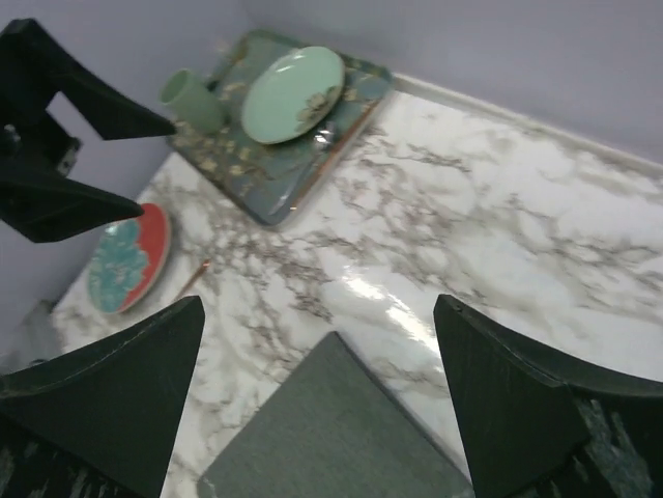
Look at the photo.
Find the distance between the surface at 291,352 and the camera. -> 0.525 metres.
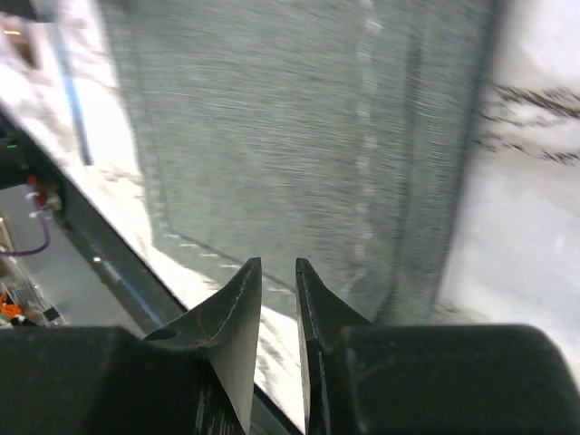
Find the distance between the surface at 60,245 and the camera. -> 0.574 metres.
